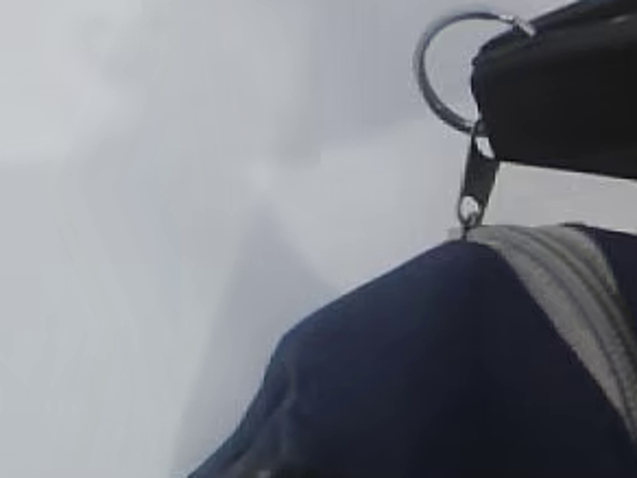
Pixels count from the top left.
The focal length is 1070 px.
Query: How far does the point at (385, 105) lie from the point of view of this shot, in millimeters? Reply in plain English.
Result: Measured from the camera, the point at (385, 105) is 374 mm away.
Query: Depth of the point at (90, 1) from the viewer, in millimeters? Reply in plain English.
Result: The camera sees the point at (90, 1) at a depth of 391 mm.
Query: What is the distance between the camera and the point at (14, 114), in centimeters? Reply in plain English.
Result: From where the picture was taken, the point at (14, 114) is about 37.6 cm away.
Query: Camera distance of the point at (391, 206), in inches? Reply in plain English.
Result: The point at (391, 206) is at a depth of 14.2 in.
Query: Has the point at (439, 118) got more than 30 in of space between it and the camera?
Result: no
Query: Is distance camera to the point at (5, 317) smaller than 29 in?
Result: yes
